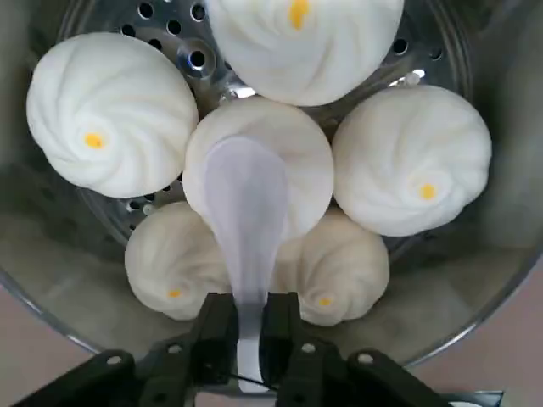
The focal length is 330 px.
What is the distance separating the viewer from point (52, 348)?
0.46 metres

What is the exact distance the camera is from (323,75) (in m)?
0.13

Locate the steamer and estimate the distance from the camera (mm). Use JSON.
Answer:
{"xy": [475, 281], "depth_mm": 164}

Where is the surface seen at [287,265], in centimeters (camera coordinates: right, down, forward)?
(0.7, 3.3, 18.7)

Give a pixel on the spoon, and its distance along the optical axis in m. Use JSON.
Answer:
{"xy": [244, 222], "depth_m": 0.139}

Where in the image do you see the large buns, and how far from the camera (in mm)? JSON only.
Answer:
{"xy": [304, 159], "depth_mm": 155}

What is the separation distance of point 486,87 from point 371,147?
0.06 meters

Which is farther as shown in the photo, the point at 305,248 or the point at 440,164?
the point at 305,248

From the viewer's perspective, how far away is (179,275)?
7.25 inches

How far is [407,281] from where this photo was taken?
210mm

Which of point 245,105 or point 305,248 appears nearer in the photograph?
point 245,105

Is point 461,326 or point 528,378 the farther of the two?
point 528,378

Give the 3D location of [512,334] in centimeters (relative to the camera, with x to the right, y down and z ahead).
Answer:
(34.2, 18.3, 46.5)

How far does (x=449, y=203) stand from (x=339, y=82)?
3.07 inches

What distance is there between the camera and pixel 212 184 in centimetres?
14.0

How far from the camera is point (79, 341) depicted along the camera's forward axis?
0.17m

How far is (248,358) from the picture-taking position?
140 mm

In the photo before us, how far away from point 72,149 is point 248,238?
87 mm

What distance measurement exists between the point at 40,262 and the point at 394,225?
0.18 m

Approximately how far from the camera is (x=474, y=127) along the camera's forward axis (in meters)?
0.15
